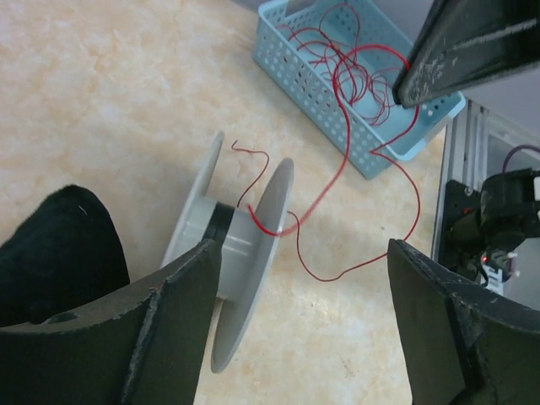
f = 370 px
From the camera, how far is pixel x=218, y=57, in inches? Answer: 22.1 in
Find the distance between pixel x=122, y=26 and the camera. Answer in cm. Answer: 53.5 cm
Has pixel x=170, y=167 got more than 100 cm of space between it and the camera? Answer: No
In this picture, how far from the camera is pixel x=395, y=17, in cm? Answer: 61.3 cm
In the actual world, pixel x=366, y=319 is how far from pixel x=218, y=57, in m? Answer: 0.432 m
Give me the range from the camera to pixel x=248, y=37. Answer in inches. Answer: 23.4 in
